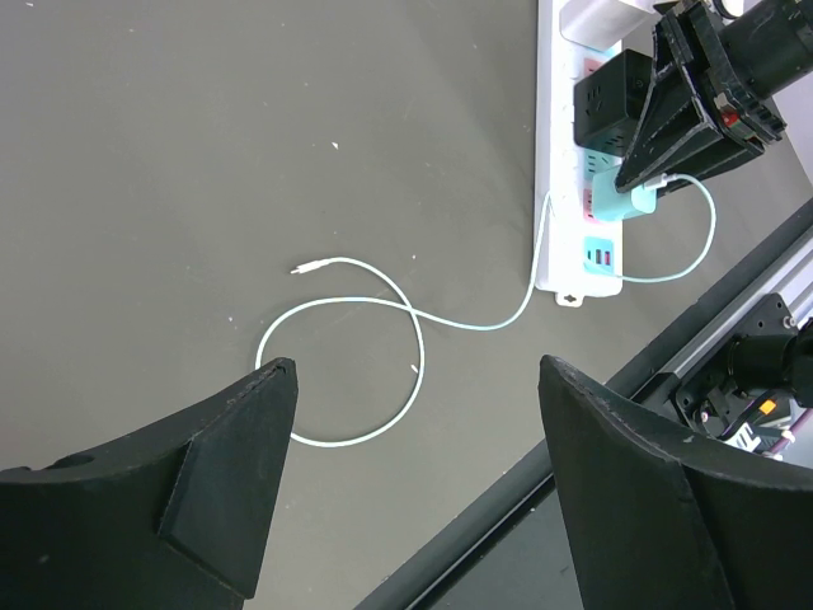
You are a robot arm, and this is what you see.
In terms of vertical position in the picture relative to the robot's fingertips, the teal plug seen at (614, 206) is further up.
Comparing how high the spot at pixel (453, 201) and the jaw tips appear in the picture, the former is higher.
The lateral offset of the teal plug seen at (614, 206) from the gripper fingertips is 0.161 meters to the right.
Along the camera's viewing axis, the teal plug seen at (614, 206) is 0.403 meters out.
